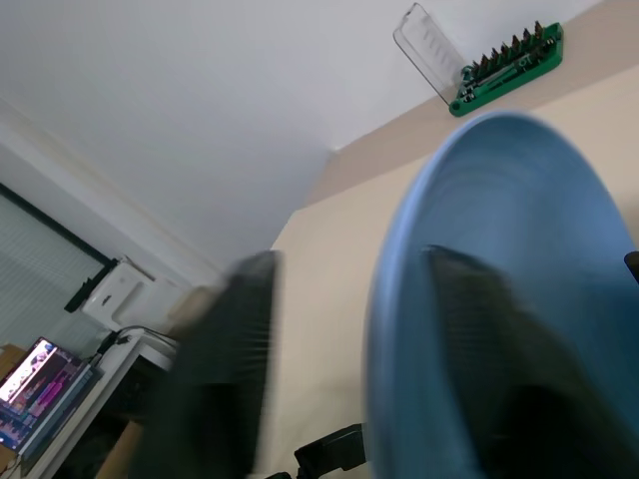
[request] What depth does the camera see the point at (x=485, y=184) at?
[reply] 14.8 cm.
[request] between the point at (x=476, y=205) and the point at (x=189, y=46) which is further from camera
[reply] The point at (x=189, y=46).
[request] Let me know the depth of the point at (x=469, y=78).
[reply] 63.0 cm.
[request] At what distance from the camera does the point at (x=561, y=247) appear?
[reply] 17.7 cm.
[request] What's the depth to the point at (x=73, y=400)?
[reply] 136.4 cm.
